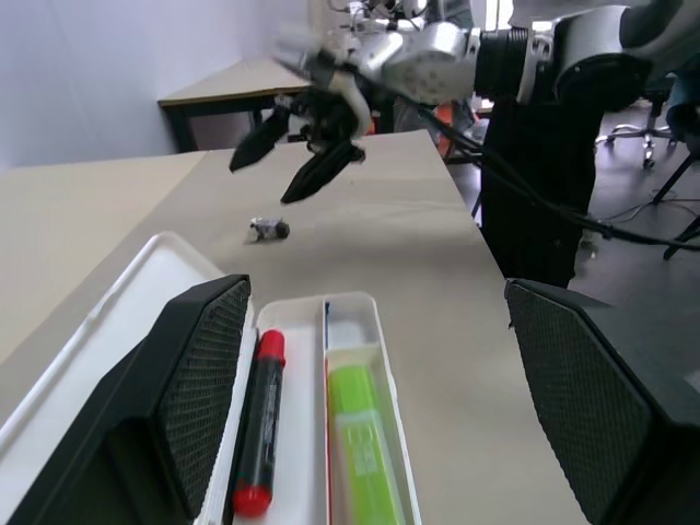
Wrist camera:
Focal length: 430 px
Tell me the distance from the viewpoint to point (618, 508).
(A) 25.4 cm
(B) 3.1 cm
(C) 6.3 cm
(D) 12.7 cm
C
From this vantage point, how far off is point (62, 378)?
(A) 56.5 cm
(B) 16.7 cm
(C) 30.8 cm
B
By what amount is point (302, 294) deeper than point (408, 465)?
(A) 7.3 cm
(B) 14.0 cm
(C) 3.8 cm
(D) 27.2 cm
B
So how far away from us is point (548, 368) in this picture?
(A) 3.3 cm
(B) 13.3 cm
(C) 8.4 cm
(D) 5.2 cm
C
